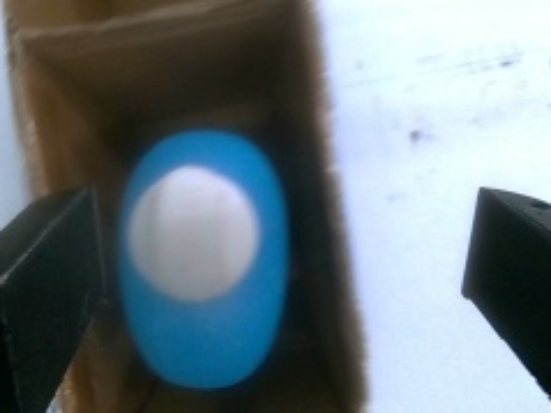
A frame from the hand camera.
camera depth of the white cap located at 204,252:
12 centimeters
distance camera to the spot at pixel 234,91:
27 centimeters
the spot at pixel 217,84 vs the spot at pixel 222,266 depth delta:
13 centimeters
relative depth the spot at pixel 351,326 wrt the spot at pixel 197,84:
-8 centimeters
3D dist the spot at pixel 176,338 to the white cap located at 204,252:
4 centimeters
